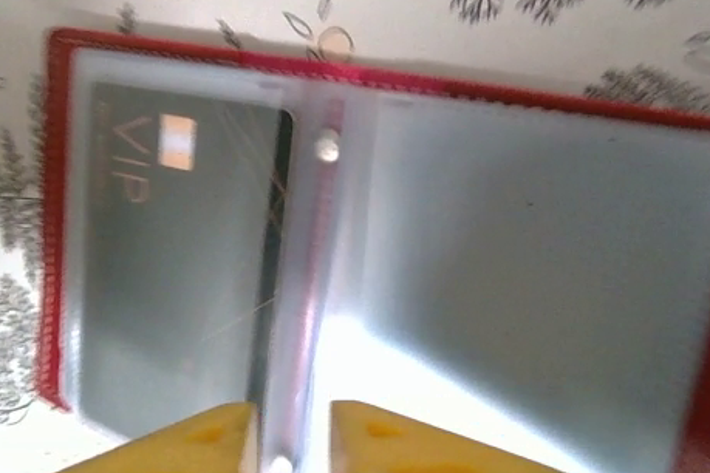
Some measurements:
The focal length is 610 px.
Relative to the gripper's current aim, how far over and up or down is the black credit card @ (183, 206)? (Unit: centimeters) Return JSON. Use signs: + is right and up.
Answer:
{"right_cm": -2.5, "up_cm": 0.9}
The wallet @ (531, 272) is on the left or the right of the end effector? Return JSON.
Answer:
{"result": "right"}
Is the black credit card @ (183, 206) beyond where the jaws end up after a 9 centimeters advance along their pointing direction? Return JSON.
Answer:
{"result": false}
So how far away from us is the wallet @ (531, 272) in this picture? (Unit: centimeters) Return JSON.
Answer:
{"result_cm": 10.6}
